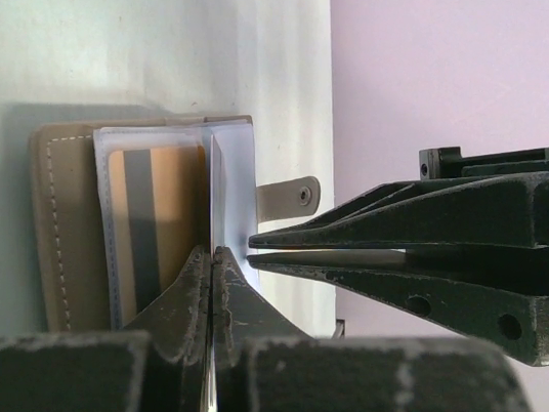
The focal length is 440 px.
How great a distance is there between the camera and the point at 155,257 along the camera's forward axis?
131 millimetres

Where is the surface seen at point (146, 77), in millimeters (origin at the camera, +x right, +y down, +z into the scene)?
(-43, -43, 144)

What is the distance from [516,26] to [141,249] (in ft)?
2.130

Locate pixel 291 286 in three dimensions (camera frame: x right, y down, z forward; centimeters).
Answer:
(1.2, 6.4, 35.6)

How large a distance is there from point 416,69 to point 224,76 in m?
0.498

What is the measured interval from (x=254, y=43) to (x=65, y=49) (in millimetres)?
175

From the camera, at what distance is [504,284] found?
15.2 cm

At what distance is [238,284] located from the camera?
0.107m

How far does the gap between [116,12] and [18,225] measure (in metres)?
0.073

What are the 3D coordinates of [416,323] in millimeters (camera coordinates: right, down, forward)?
(202, 170, 668)

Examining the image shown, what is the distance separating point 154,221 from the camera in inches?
5.15

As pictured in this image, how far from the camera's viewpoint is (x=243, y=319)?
8.6 centimetres

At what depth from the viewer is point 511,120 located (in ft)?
2.039

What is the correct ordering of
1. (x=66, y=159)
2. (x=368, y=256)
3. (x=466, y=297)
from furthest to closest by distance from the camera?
(x=368, y=256), (x=466, y=297), (x=66, y=159)

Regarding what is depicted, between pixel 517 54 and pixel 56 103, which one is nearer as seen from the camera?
pixel 56 103

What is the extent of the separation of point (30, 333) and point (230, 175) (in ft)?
0.349

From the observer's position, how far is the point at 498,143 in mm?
627

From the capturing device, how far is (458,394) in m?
0.033

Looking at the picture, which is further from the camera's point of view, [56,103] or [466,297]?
[466,297]

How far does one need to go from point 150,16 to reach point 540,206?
0.134 m

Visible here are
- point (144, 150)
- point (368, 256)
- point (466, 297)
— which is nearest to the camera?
point (144, 150)

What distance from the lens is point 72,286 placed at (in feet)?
0.333

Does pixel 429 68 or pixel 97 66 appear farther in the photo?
pixel 429 68
